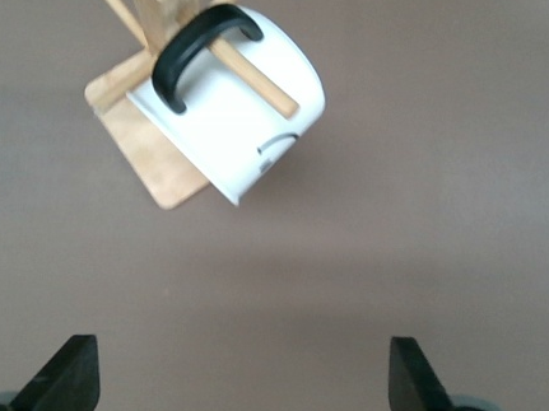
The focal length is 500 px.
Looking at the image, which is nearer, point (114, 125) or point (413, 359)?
point (413, 359)

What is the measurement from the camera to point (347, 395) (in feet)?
1.873

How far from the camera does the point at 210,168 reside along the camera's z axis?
10.69 inches

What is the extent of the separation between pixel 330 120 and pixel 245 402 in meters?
0.332

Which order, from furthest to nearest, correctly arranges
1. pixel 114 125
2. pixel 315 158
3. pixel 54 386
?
pixel 315 158
pixel 114 125
pixel 54 386

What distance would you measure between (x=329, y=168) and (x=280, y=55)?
310 mm

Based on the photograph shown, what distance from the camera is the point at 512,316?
1.972 ft

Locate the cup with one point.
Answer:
(246, 115)

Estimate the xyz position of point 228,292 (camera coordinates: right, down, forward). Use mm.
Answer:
(-51, 95, 554)

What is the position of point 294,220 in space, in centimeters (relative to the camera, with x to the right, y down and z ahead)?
(2.3, 1.7, 56.6)

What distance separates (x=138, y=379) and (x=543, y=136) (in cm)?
55.9

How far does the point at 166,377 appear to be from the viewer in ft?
1.783

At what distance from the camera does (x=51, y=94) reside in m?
0.530

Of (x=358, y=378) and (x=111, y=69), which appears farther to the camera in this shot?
(x=358, y=378)

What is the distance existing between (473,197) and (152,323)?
401 mm

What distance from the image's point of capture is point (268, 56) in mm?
268

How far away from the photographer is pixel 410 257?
0.584 m

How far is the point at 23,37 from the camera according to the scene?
1.726 feet
